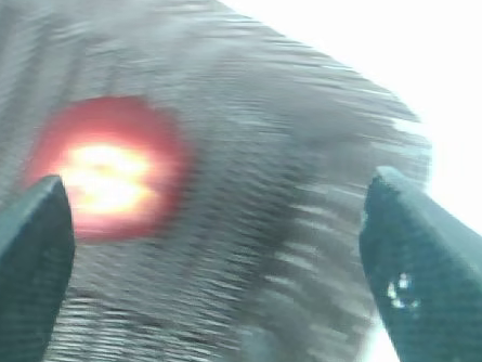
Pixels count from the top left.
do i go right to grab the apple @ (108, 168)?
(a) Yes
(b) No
(b)
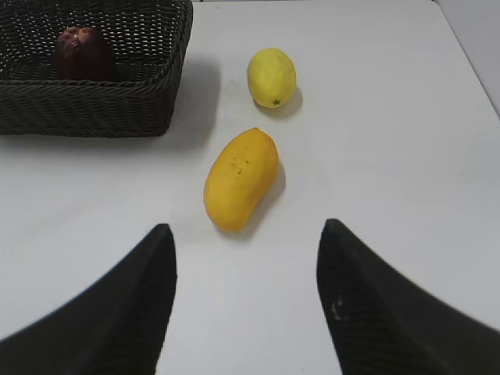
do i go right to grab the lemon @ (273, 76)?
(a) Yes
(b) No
(a)
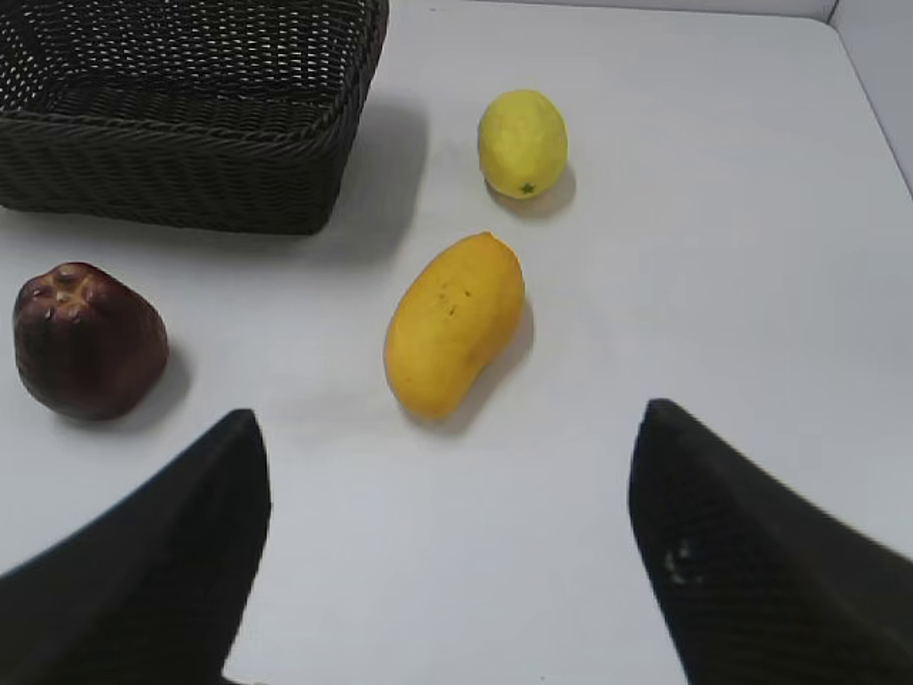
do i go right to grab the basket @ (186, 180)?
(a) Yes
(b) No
(b)
